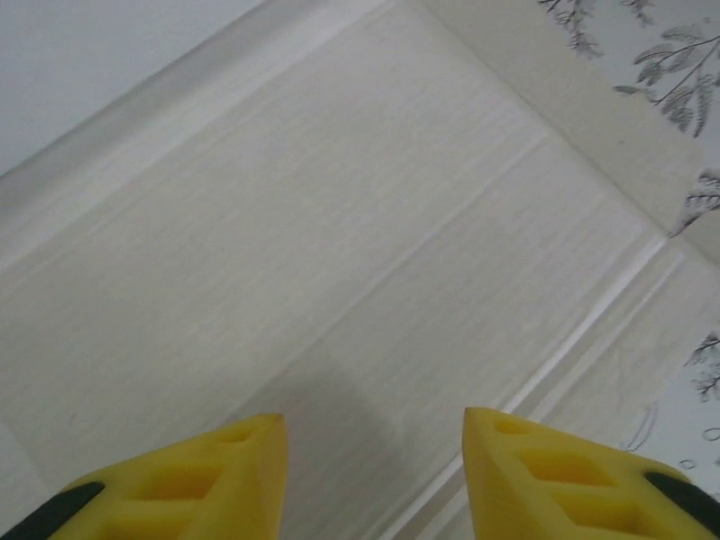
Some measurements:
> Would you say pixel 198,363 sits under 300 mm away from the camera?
yep
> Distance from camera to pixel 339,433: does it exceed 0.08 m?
yep
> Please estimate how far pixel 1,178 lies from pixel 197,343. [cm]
8.3 cm
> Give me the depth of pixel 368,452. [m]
0.124 m
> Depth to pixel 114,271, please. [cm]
13.2 cm
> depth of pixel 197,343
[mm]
129 mm
